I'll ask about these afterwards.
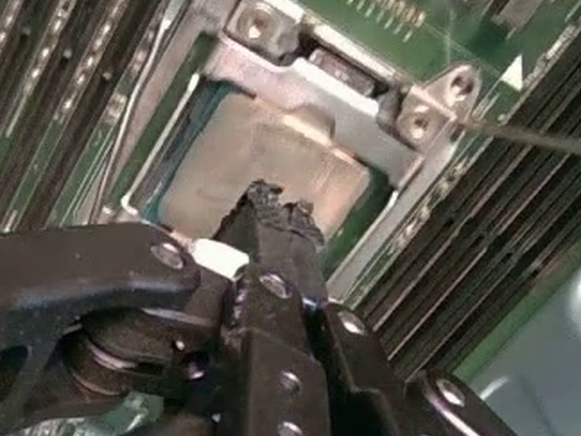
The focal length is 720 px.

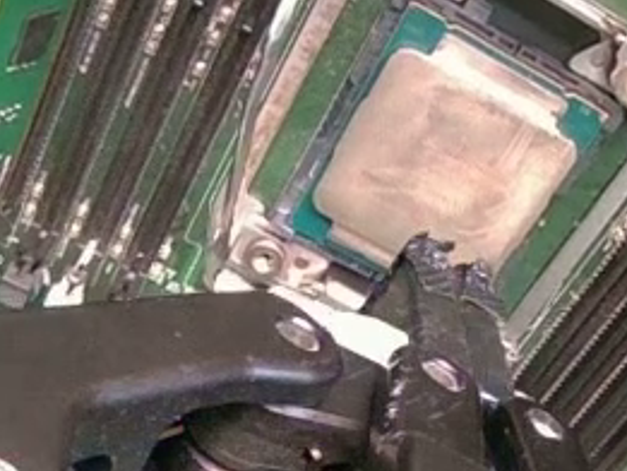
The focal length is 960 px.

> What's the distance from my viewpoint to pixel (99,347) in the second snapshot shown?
90 millimeters
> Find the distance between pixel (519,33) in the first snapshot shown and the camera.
177 millimeters
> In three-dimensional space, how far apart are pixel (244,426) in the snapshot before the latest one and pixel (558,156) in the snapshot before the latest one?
140 millimeters
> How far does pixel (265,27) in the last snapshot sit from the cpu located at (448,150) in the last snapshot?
42 millimeters
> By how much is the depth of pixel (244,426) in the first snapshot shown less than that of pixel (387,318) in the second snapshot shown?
72 millimeters
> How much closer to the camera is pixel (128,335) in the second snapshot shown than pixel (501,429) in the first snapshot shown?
23 millimeters
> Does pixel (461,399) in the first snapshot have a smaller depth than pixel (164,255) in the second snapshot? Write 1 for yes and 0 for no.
1
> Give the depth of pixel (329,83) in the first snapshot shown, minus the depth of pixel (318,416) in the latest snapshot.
65 millimeters
